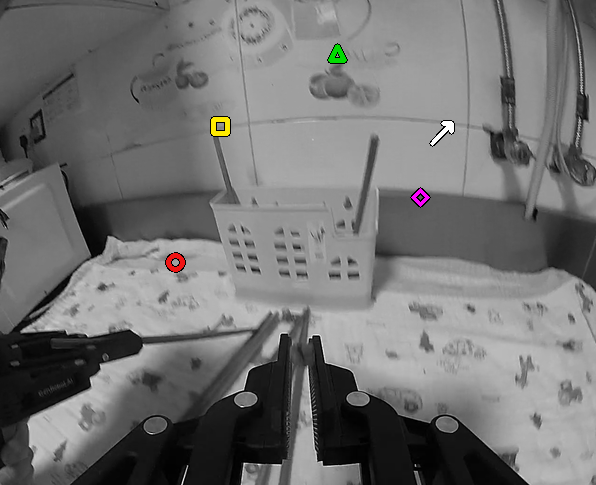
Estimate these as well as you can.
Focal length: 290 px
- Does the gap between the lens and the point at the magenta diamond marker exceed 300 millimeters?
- Yes.
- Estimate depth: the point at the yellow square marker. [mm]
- 437 millimeters.
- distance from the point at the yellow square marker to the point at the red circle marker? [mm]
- 257 millimeters.
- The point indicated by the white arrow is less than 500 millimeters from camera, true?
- Yes.
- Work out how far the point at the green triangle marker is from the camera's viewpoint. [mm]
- 345 millimeters.
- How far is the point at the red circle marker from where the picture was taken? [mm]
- 504 millimeters.
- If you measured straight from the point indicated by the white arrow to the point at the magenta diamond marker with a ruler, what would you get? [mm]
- 123 millimeters.
